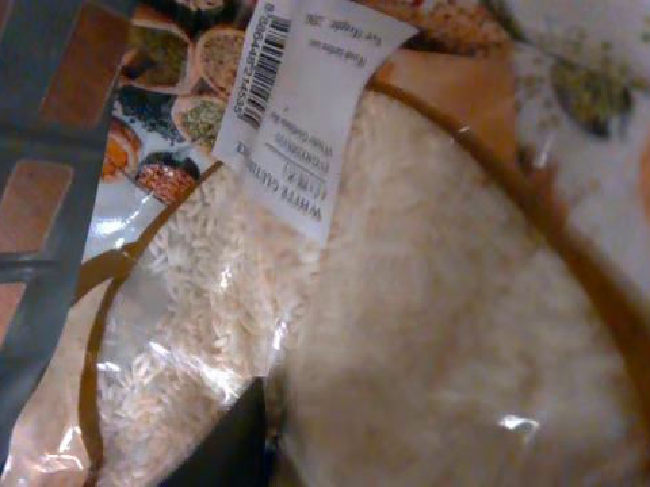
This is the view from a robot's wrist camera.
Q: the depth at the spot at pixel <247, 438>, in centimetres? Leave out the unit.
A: 7.1
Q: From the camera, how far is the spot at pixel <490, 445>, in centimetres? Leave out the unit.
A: 6.9
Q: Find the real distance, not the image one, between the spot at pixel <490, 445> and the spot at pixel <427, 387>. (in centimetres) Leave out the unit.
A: 1.3
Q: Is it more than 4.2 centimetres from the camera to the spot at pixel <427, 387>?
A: yes
